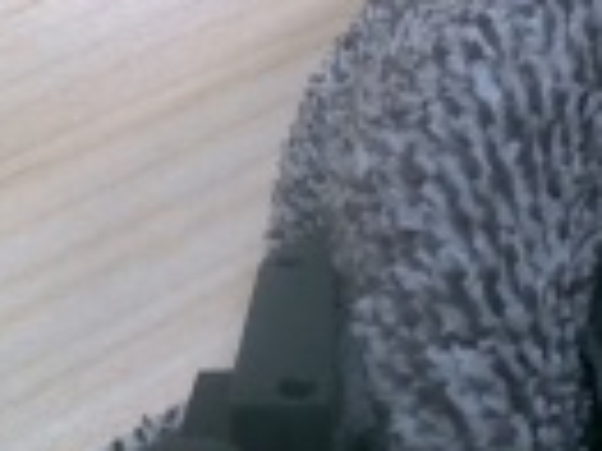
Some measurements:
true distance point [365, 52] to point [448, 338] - 3.1 cm.
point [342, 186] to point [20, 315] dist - 6.1 cm.
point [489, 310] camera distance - 7.7 cm.
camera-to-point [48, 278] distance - 13.4 cm.
